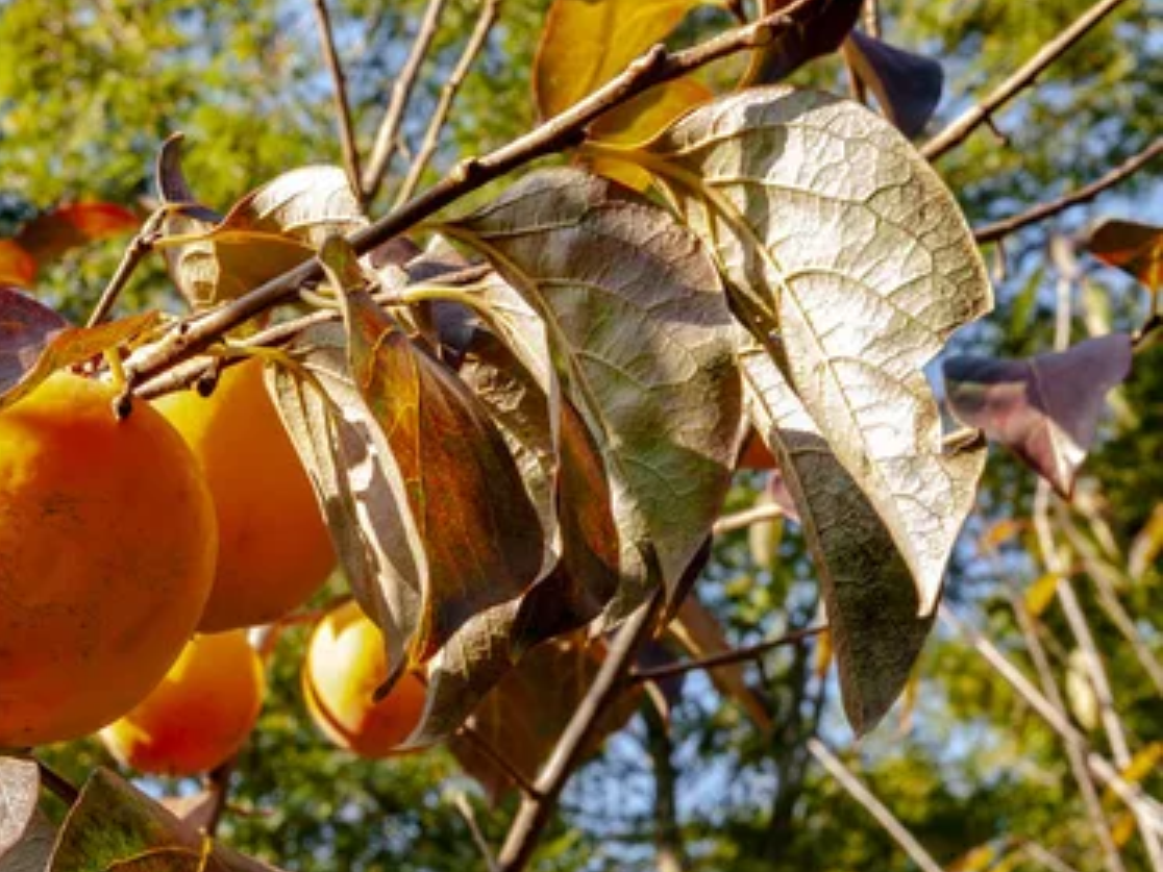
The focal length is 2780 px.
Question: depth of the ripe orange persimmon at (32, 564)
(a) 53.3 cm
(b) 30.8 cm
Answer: (a)

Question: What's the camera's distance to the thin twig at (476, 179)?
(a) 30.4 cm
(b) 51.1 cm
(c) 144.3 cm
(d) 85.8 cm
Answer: (b)

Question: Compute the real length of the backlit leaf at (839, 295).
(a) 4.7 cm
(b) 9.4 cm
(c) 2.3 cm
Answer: (b)

